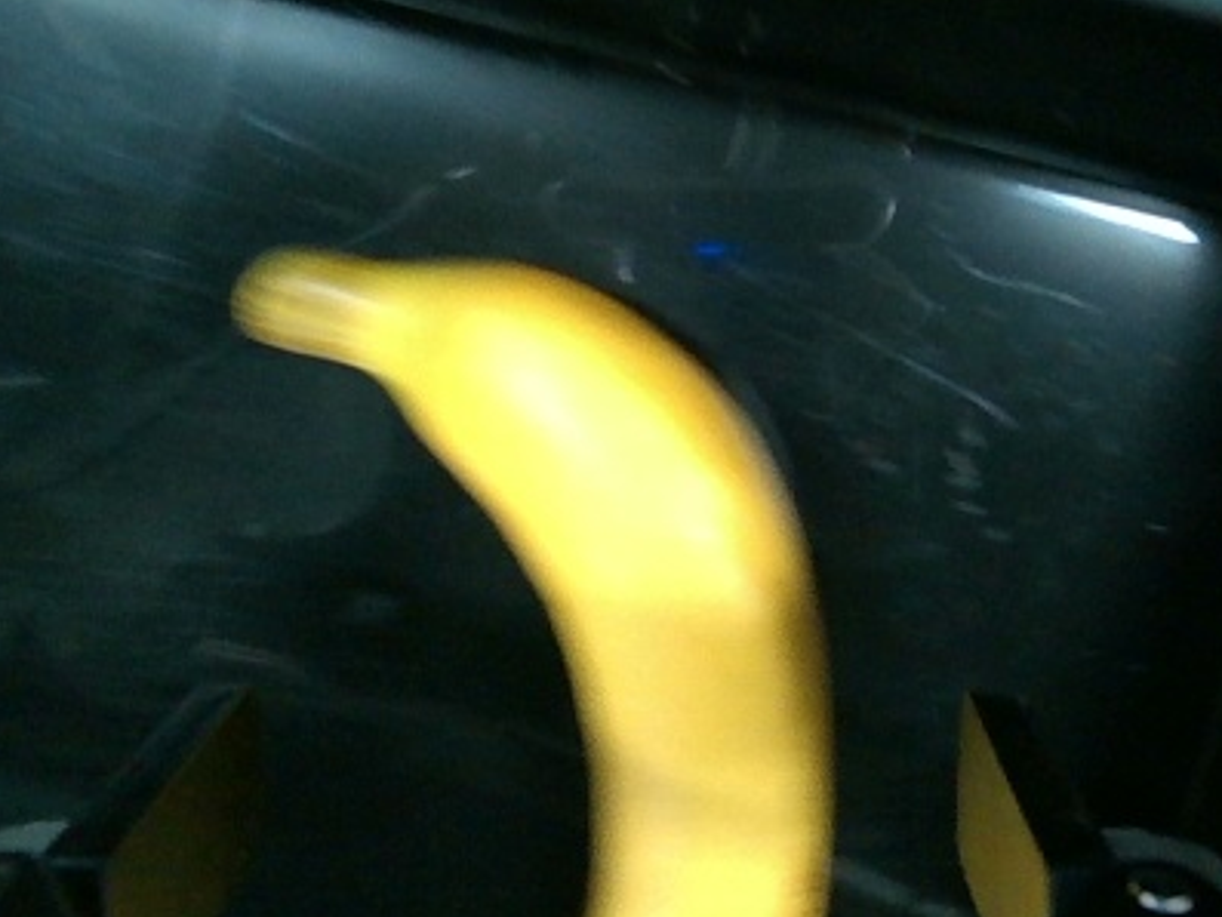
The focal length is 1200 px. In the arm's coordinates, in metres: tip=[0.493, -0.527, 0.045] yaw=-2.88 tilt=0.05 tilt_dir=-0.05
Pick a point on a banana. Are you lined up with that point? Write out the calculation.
Banana: at (644, 601)
Spot straight below the gripper: (617, 724)
Error right in the image ≈ 0.005 m
Error up in the image ≈ 0.018 m
Image right, in the arm's axes = (cos(yaw), sin(yaw)) = (cos(-2.88), sin(-2.88)) = (-0.966, -0.259)
Image up, in the arm's axes = (-sin(yaw), cos(yaw)) = (0.259, -0.966)
Move = error right × image right + error up × image up = 0.005 × (-0.966, -0.259) + 0.018 × (0.259, -0.966) = (0.000, -0.019) m
Target = tip + move = (0.493, -0.527) + (0.000, -0.019) = (0.493, -0.546) m
Length of the move = √(0.000² + (-0.019)²) = 0.019 m
Lined up (within 0.02 m)? 0.019 < 0.02, so yes
